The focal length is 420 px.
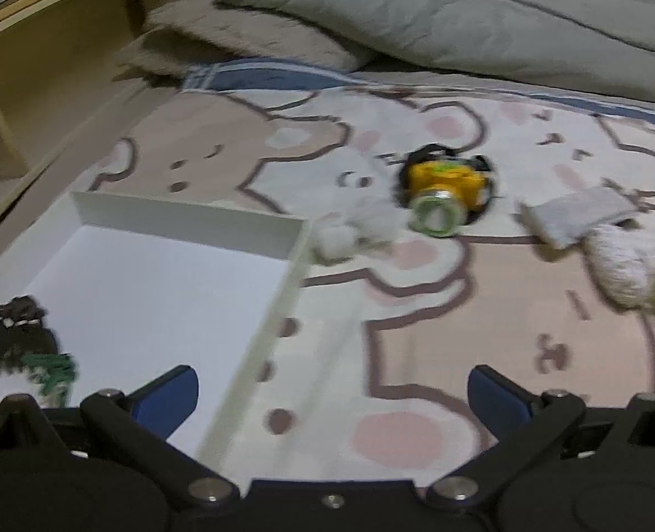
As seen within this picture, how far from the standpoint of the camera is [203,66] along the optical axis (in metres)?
0.71

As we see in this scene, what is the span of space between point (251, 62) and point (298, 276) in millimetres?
502

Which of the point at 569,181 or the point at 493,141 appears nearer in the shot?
the point at 569,181

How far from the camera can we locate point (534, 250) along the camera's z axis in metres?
0.35

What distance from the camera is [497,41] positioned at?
0.62 meters

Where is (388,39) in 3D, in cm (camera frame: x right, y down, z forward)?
(10.7, -40.8, 66.8)

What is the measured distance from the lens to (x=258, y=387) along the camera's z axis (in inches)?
11.61

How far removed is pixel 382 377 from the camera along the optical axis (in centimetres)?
28.6

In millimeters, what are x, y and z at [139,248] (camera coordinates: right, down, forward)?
(-202, -19, 417)

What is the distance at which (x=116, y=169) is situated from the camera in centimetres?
52.4

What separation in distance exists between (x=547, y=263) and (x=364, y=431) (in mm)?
222

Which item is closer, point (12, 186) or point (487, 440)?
point (487, 440)

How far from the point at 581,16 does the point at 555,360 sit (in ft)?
2.24

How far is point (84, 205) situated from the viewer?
0.44 m

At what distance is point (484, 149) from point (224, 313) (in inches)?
13.95

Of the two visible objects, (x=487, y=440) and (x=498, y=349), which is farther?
(x=498, y=349)

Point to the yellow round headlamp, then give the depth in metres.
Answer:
[446, 190], 0.373 metres

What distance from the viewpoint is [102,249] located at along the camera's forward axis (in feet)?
1.38
